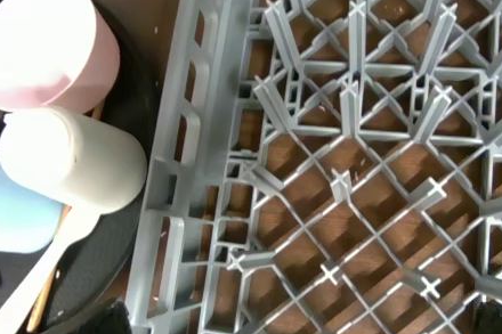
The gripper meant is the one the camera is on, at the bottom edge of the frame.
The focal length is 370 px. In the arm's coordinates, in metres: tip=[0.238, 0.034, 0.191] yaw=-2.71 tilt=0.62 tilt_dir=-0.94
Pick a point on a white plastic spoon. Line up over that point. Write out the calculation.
White plastic spoon: at (80, 222)
Going straight down, the gripper lands at: (331, 281)
Offset right in the picture ≈ -0.221 m
Offset up in the picture ≈ 0.040 m
Picture right, in the arm's axes = (cos(yaw), sin(yaw)) = (cos(-2.71), sin(-2.71)) = (-0.908, -0.418)
Picture up, in the arm's axes = (-sin(yaw), cos(yaw)) = (0.418, -0.908)
Move = offset right · picture right + offset up · picture up = -0.221 · (-0.908, -0.418) + 0.040 · (0.418, -0.908) = (0.217, 0.056) m
Target = tip + move = (0.238, 0.034) + (0.217, 0.056) = (0.455, 0.090) m
Distance to move = √(0.217² + 0.056²) = 0.224 m
Lined up before moving (within 0.02 m)? 0.224 ≥ 0.02, so no
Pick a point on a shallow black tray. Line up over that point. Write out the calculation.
Shallow black tray: at (92, 262)
Going straight down, the gripper lands at: (331, 281)
Offset right in the picture ≈ -0.210 m
Offset up in the picture ≈ 0.006 m
Picture right, in the arm's axes = (cos(yaw), sin(yaw)) = (cos(-2.71), sin(-2.71)) = (-0.908, -0.418)
Picture up, in the arm's axes = (-sin(yaw), cos(yaw)) = (0.418, -0.908)
Move = offset right · picture right + offset up · picture up = -0.210 · (-0.908, -0.418) + 0.006 · (0.418, -0.908) = (0.193, 0.082) m
Target = tip + move = (0.238, 0.034) + (0.193, 0.082) = (0.431, 0.116) m
Distance to move = √(0.193² + 0.082²) = 0.210 m
Lined up before moving (within 0.02 m)? 0.210 ≥ 0.02, so no
